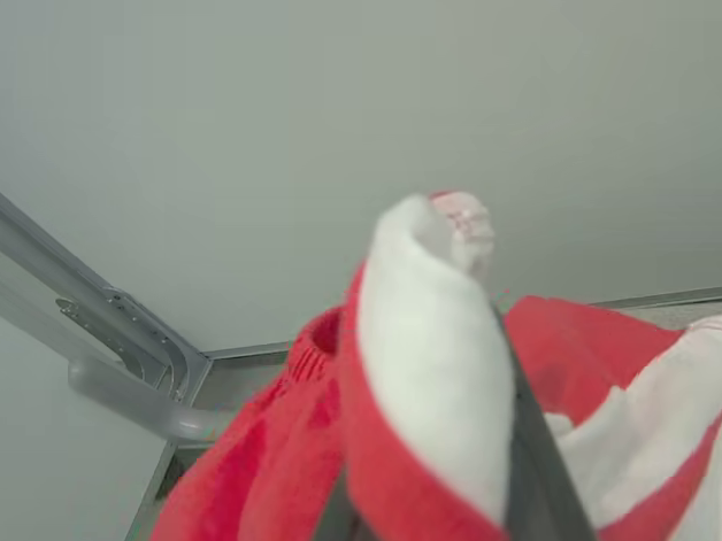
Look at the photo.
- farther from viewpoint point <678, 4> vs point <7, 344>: Point <7, 344>.
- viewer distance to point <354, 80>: 46.6cm.
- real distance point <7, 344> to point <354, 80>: 43.4cm.
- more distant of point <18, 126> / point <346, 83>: Point <18, 126>.
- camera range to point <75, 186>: 64.5cm.
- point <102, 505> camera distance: 65.4cm.
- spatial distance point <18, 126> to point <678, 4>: 59.3cm.
